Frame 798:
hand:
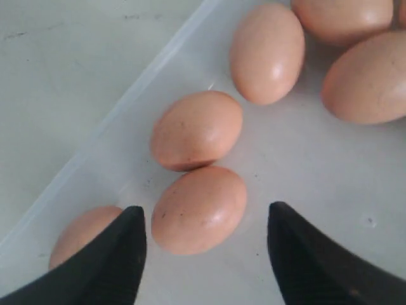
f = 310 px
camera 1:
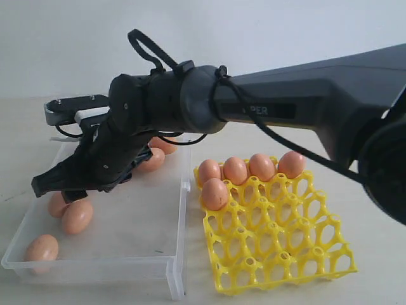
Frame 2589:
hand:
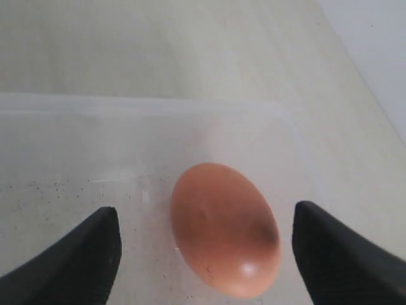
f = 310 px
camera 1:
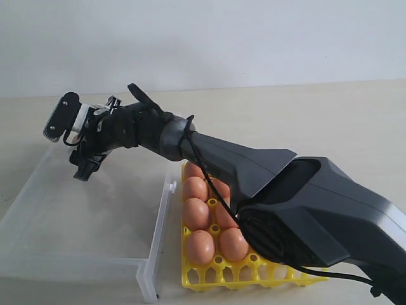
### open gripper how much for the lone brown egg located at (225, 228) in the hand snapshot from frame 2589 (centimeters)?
Roughly 4.2 cm.

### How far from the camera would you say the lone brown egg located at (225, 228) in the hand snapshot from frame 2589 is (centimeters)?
Roughly 11.8 cm from the viewpoint.

